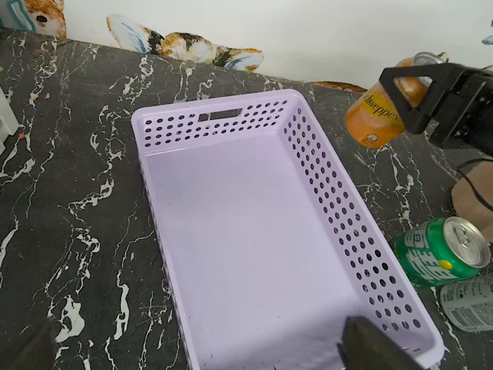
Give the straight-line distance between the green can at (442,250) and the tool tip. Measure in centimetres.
35.6

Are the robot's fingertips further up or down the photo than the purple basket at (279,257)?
down

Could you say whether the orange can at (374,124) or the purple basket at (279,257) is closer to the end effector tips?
purple basket

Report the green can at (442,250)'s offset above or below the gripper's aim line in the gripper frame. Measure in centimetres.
14.2 down

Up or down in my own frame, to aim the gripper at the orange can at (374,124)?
down

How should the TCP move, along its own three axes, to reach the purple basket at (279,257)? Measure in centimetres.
10.2 to the right, 19.7 down, 24.0 forward

